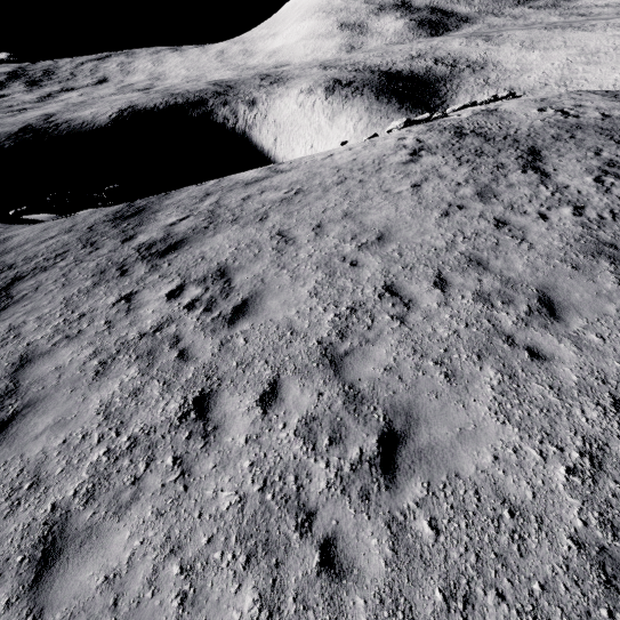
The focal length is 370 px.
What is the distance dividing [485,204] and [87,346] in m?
10.3

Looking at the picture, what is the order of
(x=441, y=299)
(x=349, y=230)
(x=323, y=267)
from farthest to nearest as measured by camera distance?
(x=349, y=230) → (x=323, y=267) → (x=441, y=299)

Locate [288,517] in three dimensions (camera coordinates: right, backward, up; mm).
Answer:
(-231, -4175, -2293)

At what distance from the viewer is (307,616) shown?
3.46 m

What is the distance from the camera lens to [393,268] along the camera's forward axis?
26.1 feet

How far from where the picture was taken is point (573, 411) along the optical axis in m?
4.66

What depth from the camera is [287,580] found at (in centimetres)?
371

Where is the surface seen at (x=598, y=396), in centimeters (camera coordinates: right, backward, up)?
(387, -478, -115)

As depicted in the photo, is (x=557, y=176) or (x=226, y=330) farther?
(x=557, y=176)

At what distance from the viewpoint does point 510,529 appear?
148 inches

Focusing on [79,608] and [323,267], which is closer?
[79,608]

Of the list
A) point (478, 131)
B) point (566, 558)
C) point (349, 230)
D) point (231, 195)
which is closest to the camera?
point (566, 558)

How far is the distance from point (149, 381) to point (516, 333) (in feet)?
20.0

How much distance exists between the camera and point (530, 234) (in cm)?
835

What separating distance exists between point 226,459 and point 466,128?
18.7 m

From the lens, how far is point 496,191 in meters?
10.6

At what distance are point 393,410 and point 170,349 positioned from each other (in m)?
4.10

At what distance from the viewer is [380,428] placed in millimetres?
4885

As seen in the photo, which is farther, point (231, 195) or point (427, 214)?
point (231, 195)

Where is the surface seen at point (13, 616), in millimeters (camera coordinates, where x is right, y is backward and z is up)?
(-2902, -3854, -2988)

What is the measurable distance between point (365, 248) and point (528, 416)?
5273mm

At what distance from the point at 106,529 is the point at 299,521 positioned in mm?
2226

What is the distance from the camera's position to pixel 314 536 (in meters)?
3.98
